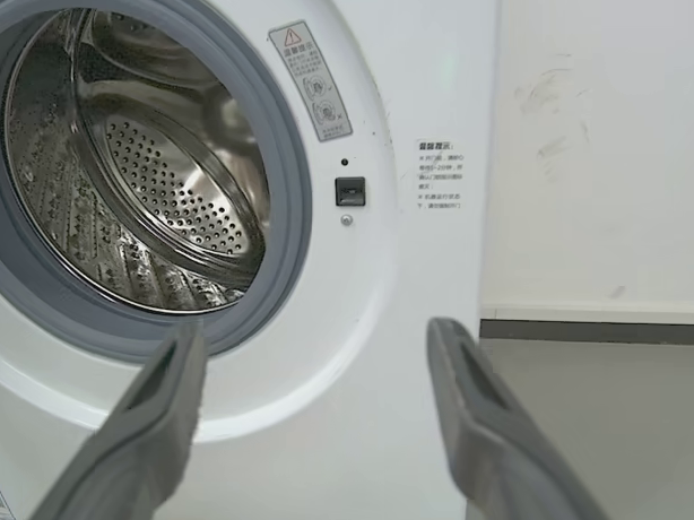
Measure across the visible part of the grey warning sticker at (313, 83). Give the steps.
True size ≈ 8.2 cm
Opposite edges: (285, 26), (339, 136)
Size in pixels = √((339 − 285)² + (136 − 26)²) = 123 px
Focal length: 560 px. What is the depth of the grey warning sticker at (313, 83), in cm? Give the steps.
Distance from the camera = focal length × true size ÷ size in pixels = 560 × 8.2 ÷ 123 = 37.3 cm
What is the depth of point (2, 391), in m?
0.583
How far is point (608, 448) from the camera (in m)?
0.823
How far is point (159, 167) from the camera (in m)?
0.851
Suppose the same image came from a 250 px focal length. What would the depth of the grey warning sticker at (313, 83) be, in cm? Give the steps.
Distance from the camera = focal length × true size ÷ size in pixels = 250 × 8.2 ÷ 123 = 16.7 cm
